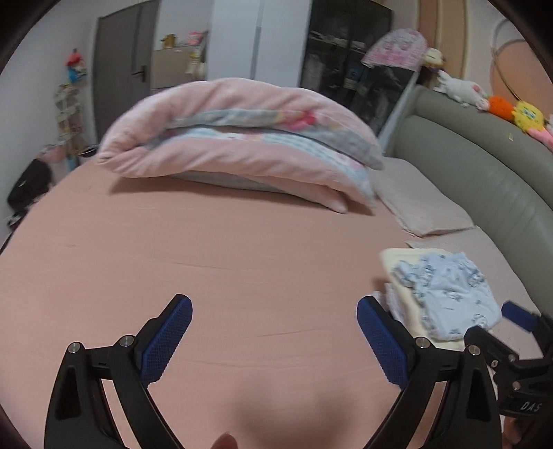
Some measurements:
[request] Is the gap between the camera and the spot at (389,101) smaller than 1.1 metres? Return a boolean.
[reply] False
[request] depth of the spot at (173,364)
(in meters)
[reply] Roughly 0.262 metres
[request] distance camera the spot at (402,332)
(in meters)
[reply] Roughly 0.072 metres
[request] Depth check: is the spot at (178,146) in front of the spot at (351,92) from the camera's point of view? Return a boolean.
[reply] True
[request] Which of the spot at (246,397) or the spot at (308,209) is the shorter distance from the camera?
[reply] The spot at (246,397)
